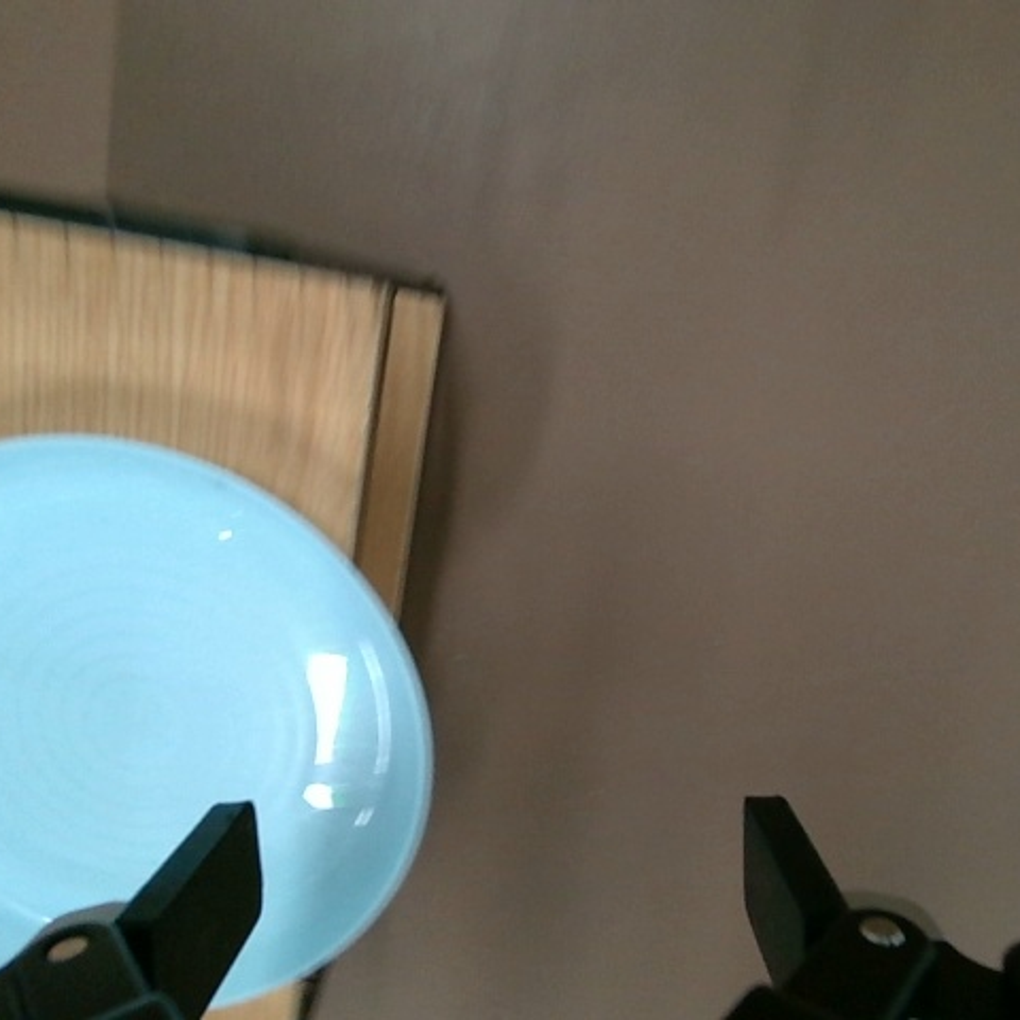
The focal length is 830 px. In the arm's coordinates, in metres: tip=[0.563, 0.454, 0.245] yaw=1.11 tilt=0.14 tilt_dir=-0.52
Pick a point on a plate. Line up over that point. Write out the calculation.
Plate: pixel (122, 642)
Where the gripper would land: (532, 505)
Offset right in the picture: about -0.116 m
Offset up in the picture: about 0.003 m
Picture right, in the arm's axes = (cos(yaw), sin(yaw)) = (cos(1.11), sin(1.11)) = (0.445, 0.896)
Picture up, in the arm's axes = (-sin(yaw), cos(yaw)) = (-0.896, 0.445)
Move = offset right * picture right + offset up * picture up = -0.116 * (0.445, 0.896) + 0.003 * (-0.896, 0.445) = (-0.054, -0.103) m
Target = tip + move = (0.563, 0.454) + (-0.054, -0.103) = (0.509, 0.351) m
Length of the move = sqrt((-0.054)^2 + (-0.103)^2) = 0.116 m
Lined up already (within 0.02 m)? 0.116 >= 0.02, so no
